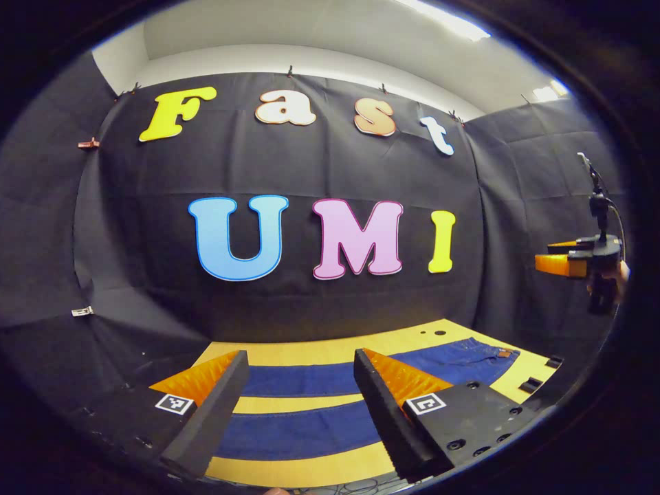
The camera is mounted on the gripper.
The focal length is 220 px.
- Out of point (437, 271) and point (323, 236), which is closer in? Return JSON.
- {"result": "point (323, 236)"}
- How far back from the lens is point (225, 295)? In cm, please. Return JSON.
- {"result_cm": 68.5}
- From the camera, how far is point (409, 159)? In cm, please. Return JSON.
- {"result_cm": 84.6}
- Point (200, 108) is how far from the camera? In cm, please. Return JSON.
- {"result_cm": 57.6}
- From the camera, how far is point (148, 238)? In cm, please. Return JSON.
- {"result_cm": 57.6}
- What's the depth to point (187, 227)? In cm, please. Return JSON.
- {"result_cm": 61.2}
